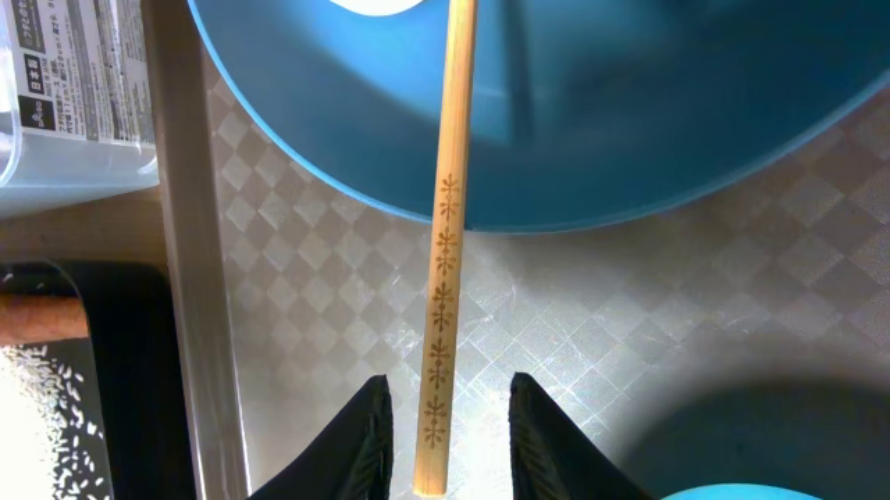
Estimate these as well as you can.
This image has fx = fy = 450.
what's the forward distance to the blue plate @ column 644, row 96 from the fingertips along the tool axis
7.1cm.
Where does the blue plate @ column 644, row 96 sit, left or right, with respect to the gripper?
Right.
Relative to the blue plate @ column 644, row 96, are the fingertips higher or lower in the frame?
Lower.
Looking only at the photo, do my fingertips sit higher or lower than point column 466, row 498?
Higher.
